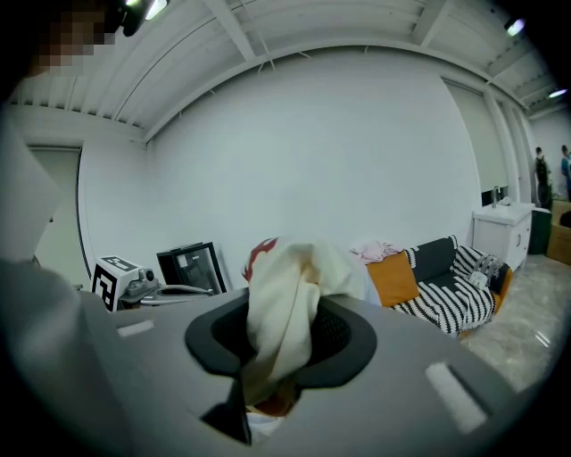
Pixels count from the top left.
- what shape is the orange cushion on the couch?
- it's roughly square.
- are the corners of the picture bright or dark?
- dark
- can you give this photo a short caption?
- gripper holding a cream cloth
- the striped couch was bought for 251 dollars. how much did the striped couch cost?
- 251 dollars
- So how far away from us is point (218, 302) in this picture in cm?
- around 7.4 centimetres
